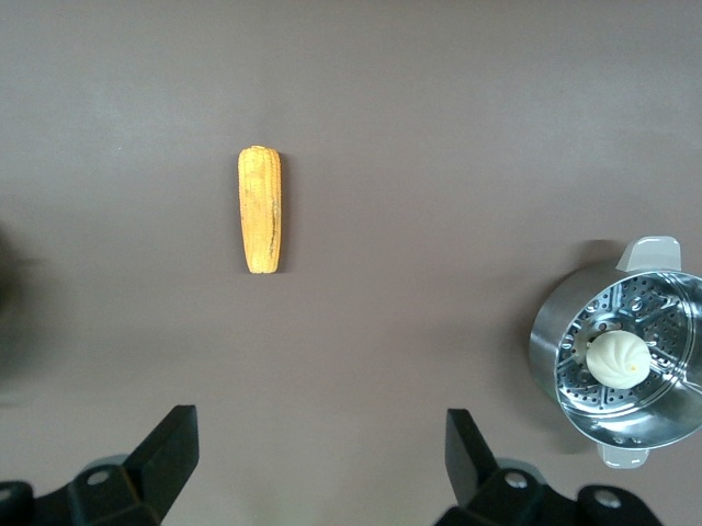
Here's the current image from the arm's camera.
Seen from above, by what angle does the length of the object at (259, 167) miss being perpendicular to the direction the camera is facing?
around 89 degrees

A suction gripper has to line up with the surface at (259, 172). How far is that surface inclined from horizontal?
around 12 degrees

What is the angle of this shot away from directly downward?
around 11 degrees

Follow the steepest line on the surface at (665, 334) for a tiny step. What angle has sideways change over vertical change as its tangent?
around 82 degrees

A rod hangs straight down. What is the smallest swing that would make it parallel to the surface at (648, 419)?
around 9 degrees

